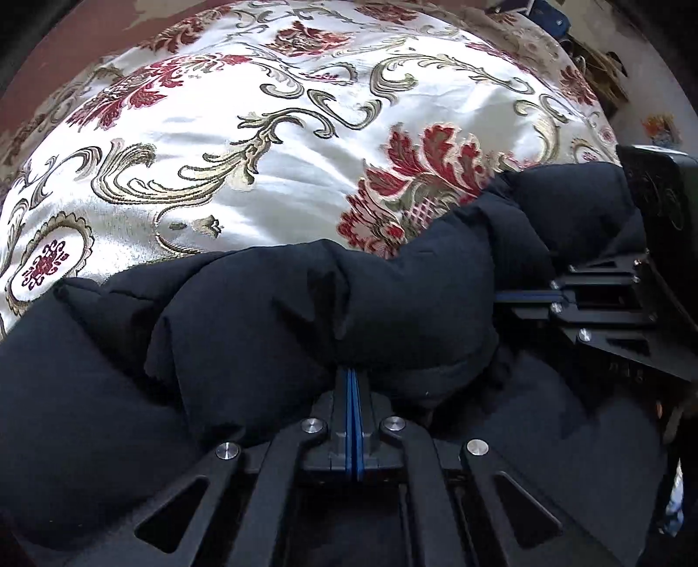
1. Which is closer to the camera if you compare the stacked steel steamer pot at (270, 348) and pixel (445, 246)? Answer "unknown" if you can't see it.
unknown
